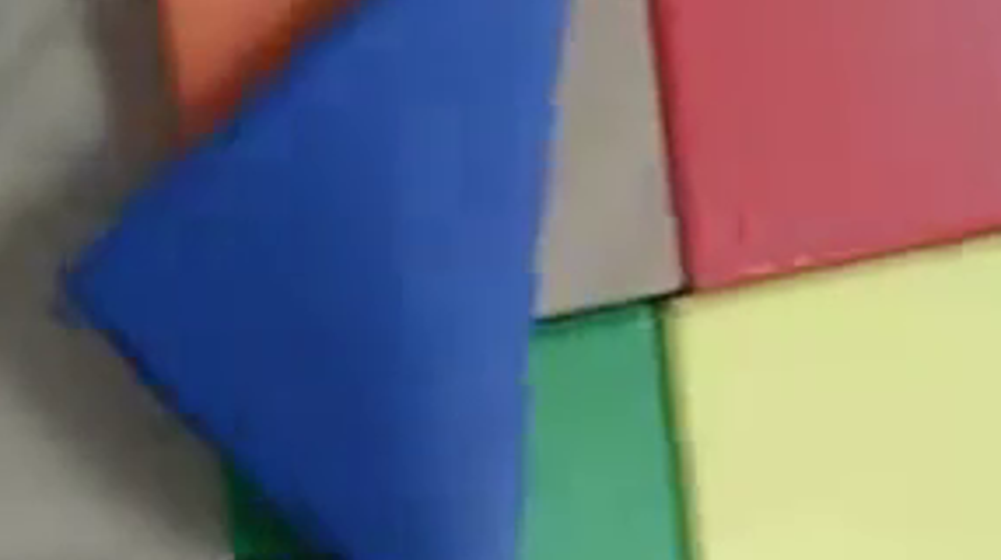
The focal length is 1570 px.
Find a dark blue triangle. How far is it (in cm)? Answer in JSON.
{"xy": [320, 281], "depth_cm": 11.4}
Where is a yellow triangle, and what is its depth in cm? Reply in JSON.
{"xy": [950, 449], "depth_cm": 12.6}
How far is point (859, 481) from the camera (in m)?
0.13
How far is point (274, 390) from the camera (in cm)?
11.6
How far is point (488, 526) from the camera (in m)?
0.12
